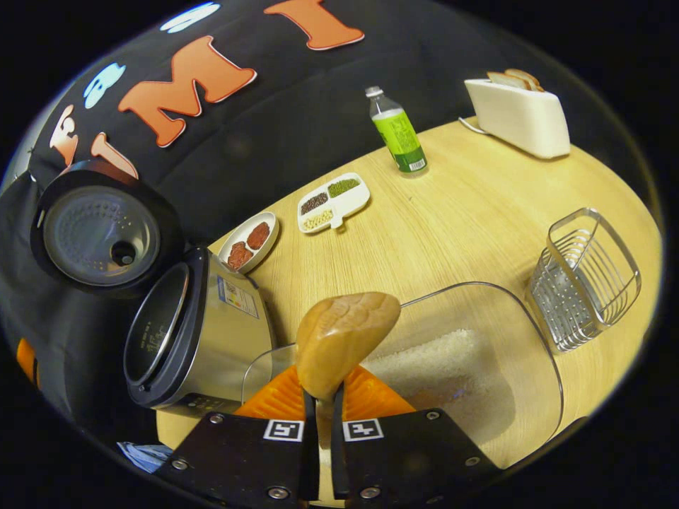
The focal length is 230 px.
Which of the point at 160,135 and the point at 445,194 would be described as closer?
the point at 445,194

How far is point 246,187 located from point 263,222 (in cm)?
17.2

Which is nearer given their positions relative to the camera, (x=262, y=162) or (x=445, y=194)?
(x=445, y=194)

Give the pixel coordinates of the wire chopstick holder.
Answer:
(585, 280)

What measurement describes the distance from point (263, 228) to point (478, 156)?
0.50 metres

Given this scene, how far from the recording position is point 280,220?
524mm

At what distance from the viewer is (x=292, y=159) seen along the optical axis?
1.818ft

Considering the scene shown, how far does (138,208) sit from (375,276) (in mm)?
312

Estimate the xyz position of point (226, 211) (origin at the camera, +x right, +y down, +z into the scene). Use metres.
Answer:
(-0.359, -0.158, 0.650)

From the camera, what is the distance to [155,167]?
0.47 meters

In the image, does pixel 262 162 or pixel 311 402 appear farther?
pixel 262 162

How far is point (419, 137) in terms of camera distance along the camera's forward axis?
0.48m

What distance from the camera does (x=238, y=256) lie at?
47.7cm

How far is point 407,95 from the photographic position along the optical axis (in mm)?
431

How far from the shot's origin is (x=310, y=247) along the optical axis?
393mm

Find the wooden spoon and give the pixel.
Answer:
(344, 339)

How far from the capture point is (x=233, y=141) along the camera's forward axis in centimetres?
48.3

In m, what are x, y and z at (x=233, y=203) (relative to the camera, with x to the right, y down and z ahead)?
(-0.325, -0.181, 0.632)

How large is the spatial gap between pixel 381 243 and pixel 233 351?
0.24m
